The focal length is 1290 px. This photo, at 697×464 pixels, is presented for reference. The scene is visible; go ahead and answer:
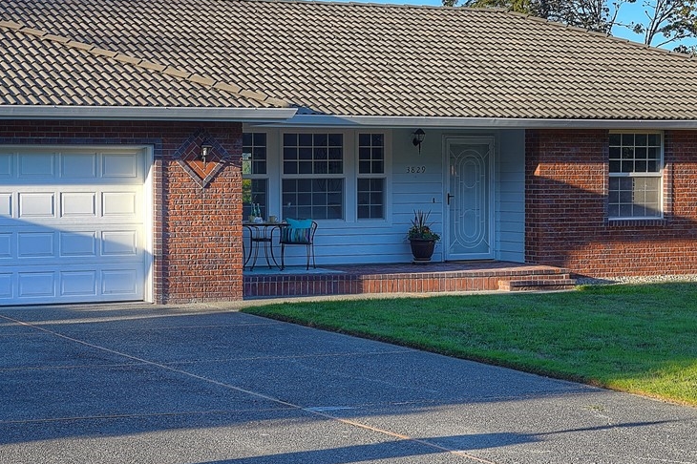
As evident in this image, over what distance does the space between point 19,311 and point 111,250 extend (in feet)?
5.59

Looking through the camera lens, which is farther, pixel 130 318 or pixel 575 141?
pixel 575 141

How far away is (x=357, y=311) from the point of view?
15.7 m

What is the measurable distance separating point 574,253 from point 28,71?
915 centimetres

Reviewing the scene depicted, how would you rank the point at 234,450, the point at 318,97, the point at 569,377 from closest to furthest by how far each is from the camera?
the point at 234,450
the point at 569,377
the point at 318,97

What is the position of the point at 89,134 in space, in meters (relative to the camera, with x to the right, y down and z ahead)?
(-3.41, -1.29, 16.75)

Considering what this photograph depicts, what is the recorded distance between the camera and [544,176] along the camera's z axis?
20.8 meters

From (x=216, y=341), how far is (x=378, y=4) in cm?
1349

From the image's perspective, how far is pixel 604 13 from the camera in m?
47.0

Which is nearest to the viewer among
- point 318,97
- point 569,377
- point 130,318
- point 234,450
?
point 234,450

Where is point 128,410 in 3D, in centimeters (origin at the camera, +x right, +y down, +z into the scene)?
(-159, 129, 926)

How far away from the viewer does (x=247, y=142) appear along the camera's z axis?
791 inches

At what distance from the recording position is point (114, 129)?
16.9 meters

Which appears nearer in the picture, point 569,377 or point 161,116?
point 569,377

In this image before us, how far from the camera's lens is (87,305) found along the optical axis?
55.5 feet

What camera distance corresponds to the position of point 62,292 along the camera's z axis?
16.9 meters

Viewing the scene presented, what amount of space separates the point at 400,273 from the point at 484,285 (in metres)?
1.26

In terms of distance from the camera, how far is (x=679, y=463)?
783 centimetres

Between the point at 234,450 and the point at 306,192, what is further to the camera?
the point at 306,192

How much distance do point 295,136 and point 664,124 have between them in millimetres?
5831

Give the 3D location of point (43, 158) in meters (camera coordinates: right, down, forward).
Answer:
(-3.99, -0.97, 16.61)

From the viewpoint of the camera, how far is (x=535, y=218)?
20.8 meters

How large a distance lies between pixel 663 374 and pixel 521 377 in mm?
1150
